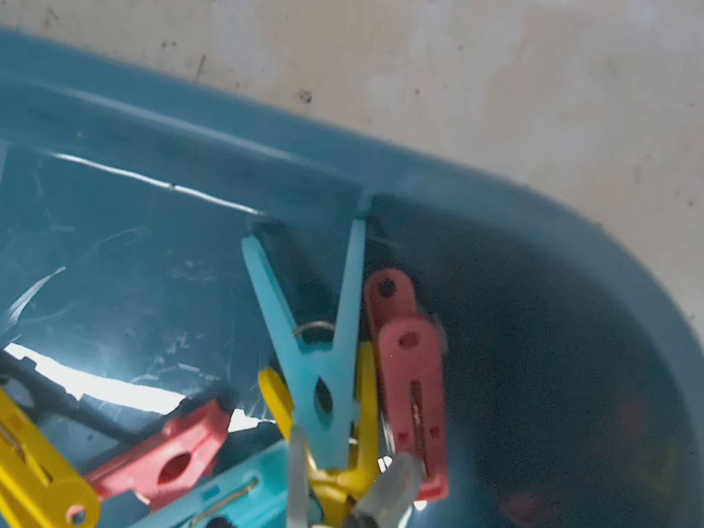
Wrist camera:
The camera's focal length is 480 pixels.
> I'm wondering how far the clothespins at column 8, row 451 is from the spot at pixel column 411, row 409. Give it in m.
0.102
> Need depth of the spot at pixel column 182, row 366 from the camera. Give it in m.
0.129
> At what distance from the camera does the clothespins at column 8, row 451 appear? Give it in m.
0.115
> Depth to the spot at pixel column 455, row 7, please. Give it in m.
0.118
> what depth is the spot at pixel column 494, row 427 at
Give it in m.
0.133
